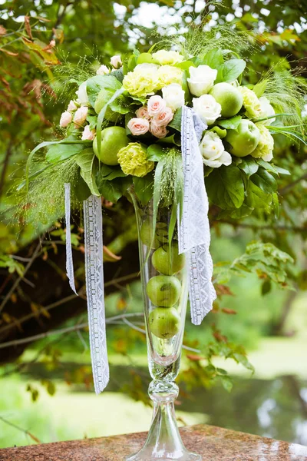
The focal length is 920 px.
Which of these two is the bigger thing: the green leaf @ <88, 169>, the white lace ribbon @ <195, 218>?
the white lace ribbon
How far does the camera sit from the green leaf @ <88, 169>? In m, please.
approximately 1.76 meters
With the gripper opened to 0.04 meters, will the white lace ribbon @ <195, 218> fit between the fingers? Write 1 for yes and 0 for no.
0
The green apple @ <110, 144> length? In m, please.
approximately 0.07 meters
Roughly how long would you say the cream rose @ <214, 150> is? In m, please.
approximately 0.07 meters
